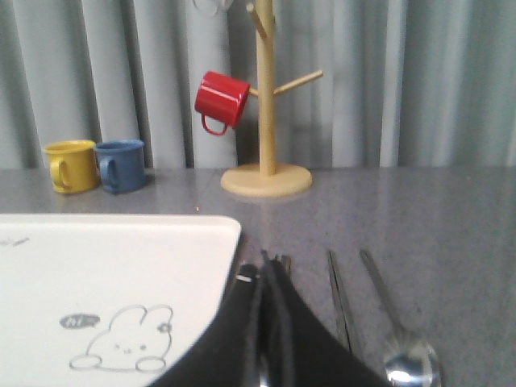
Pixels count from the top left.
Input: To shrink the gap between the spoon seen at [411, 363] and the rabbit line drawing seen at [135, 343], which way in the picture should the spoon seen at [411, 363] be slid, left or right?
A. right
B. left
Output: B.
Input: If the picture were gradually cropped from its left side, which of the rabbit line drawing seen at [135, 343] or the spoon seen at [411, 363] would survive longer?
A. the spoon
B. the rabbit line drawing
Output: A.
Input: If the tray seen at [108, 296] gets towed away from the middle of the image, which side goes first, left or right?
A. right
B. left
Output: B.
